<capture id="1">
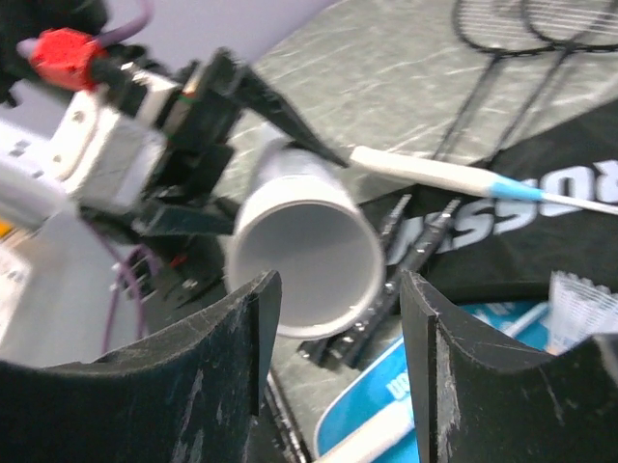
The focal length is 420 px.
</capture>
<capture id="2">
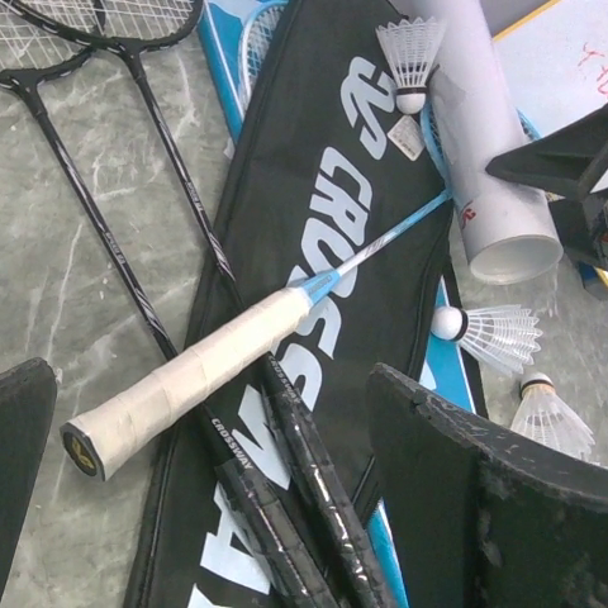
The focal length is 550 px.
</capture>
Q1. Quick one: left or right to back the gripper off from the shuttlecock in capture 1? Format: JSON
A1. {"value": "left"}

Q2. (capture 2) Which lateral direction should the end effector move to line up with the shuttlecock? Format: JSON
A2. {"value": "right"}

